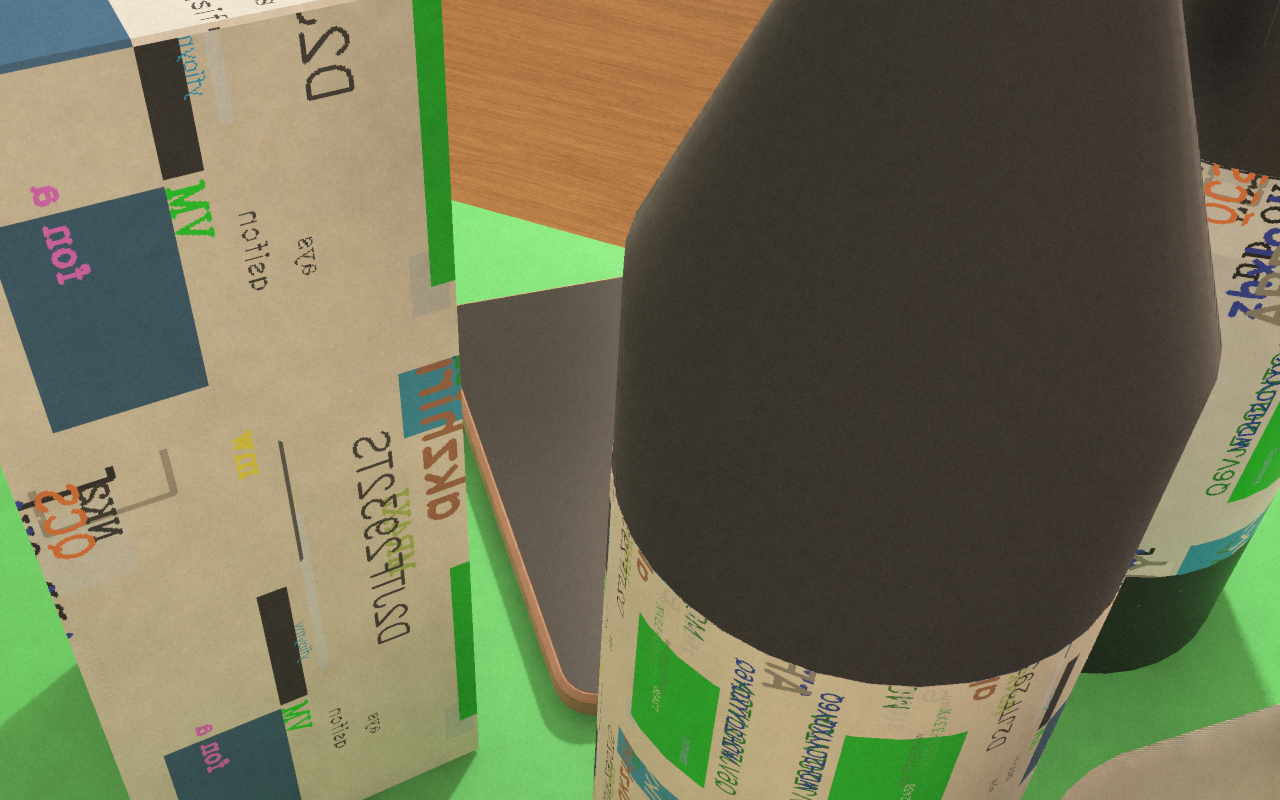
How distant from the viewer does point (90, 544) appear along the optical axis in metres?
0.23

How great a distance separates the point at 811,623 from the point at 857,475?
1.07 inches

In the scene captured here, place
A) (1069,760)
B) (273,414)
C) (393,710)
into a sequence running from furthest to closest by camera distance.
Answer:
(1069,760)
(393,710)
(273,414)

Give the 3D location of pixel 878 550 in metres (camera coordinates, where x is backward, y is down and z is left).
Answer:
(-0.159, 0.017, -0.027)

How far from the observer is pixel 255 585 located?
259 mm

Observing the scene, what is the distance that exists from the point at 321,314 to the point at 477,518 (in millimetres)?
171

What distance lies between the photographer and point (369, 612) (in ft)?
0.92

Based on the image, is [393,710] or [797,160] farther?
[393,710]

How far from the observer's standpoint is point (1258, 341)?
0.28 metres

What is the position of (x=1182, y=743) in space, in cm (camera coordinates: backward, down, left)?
(-16.9, 4.2, -6.6)

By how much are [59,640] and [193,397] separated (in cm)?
16.3

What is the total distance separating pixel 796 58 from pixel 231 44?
3.27 inches

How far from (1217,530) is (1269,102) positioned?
119 millimetres

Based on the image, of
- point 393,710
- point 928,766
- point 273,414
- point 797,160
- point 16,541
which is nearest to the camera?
point 797,160

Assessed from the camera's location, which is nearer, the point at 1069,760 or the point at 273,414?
the point at 273,414

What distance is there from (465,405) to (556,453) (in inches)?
1.31

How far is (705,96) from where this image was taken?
2032mm

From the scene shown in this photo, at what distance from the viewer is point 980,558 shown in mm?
159

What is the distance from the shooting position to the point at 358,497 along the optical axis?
0.26m

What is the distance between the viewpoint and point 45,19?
7.20 inches

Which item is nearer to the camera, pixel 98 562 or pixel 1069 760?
pixel 98 562

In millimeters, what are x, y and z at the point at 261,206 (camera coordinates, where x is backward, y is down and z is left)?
(-206, -29, 56)

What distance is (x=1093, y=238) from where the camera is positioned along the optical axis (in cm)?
14.3
